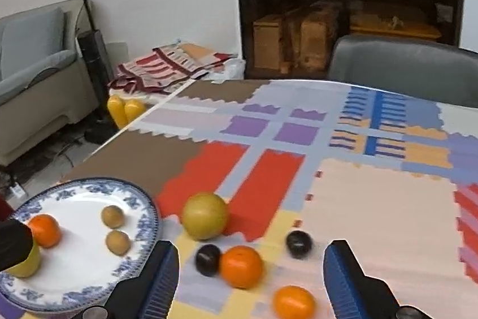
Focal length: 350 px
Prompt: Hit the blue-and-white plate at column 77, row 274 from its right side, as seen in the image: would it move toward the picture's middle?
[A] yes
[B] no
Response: B

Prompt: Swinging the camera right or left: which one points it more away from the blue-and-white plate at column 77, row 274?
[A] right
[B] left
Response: A

